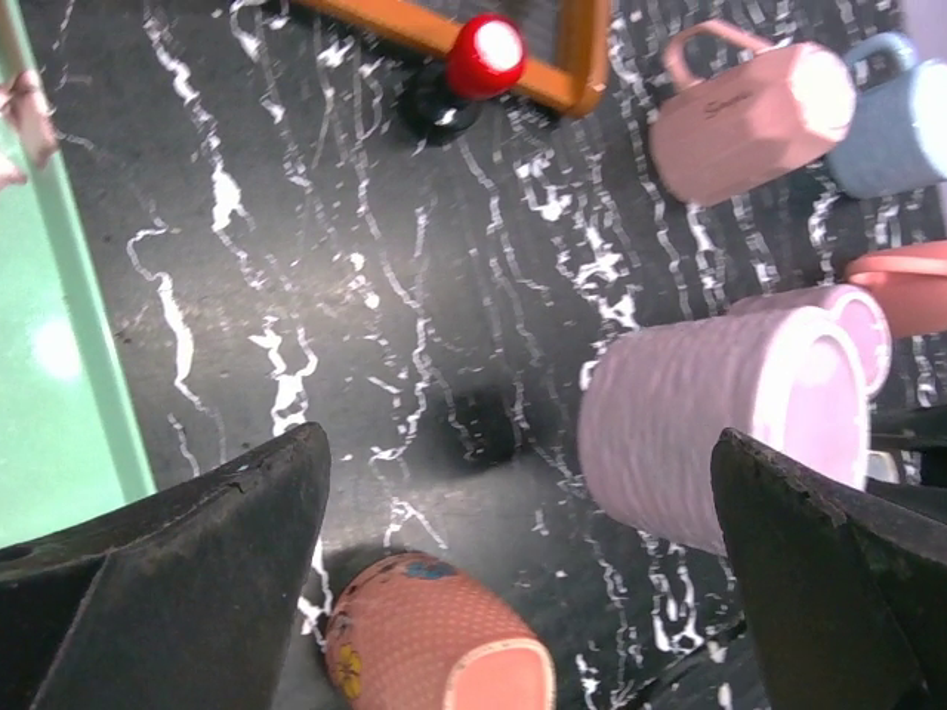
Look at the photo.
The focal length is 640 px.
distance, fingertips to the green tray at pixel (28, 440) ... 0.221 meters.
